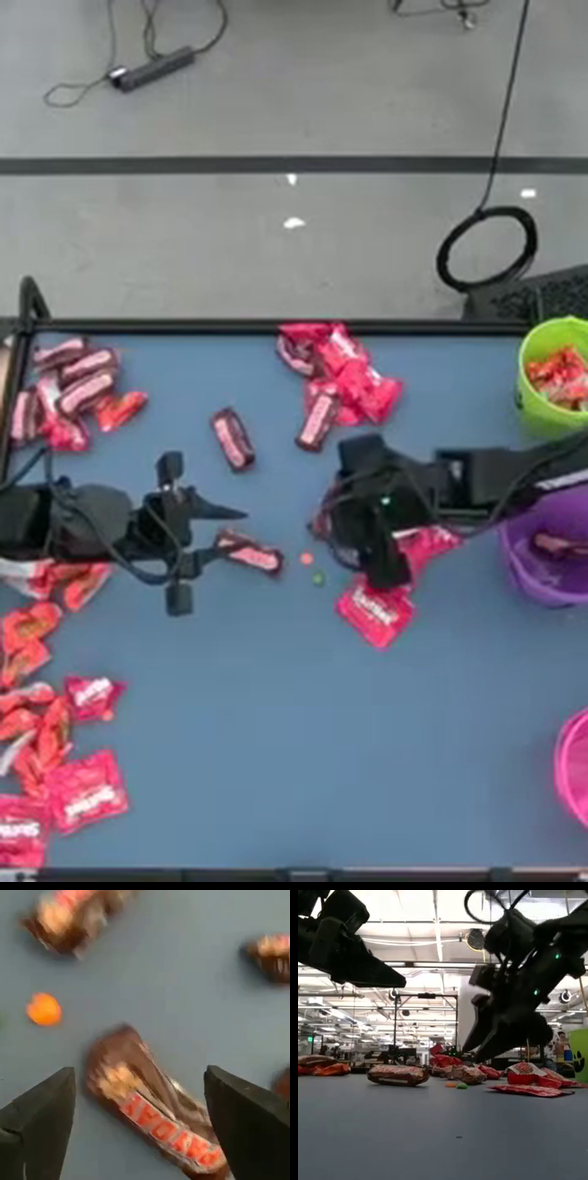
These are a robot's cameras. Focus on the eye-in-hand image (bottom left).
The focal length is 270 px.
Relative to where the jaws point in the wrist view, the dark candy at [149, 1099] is 0.02 meters down.
